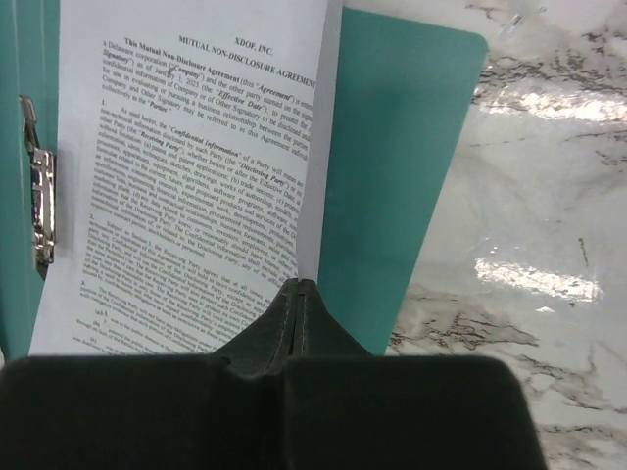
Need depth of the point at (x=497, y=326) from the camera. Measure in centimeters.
18.5 centimeters

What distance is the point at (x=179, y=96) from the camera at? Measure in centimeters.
20.1 centimeters

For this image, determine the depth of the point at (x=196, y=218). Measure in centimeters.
21.8 centimeters

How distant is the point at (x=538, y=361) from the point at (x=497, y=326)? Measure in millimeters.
26 millimeters

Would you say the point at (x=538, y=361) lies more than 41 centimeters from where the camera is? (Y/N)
N

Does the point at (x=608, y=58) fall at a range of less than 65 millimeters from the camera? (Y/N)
N

